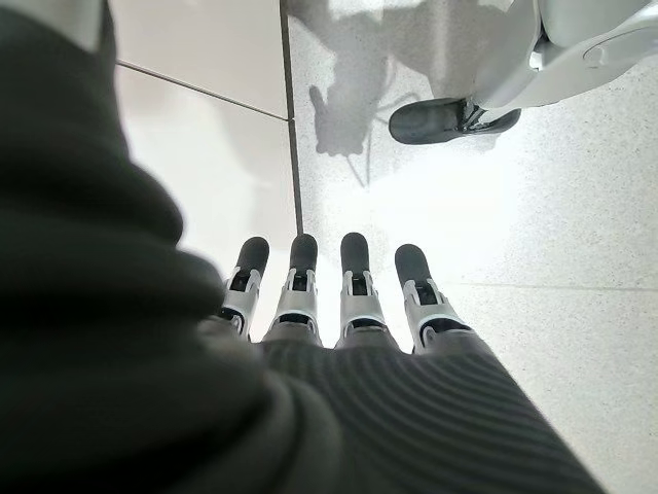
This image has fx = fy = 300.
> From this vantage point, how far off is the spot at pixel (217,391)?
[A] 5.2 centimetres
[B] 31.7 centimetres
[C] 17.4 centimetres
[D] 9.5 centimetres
A
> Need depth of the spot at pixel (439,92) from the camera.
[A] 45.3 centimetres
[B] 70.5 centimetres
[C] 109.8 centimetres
A
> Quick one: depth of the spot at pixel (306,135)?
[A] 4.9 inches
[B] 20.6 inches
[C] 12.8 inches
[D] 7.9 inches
B
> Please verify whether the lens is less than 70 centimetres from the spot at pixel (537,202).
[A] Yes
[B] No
A
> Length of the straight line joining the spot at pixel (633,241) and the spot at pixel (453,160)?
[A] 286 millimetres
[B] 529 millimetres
A
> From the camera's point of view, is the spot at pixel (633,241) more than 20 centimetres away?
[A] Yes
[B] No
A
